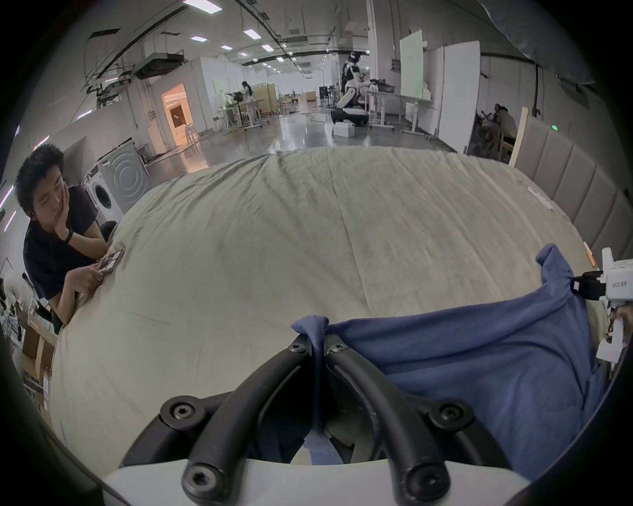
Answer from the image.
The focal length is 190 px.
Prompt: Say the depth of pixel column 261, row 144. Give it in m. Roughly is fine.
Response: 2.70 m

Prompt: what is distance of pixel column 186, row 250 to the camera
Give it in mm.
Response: 301 mm

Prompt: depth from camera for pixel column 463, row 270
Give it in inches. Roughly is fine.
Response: 9 in

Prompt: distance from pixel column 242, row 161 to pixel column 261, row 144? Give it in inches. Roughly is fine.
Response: 104 in

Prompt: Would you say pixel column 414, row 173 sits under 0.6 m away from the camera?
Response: Yes

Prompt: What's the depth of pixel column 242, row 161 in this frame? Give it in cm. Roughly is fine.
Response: 60 cm

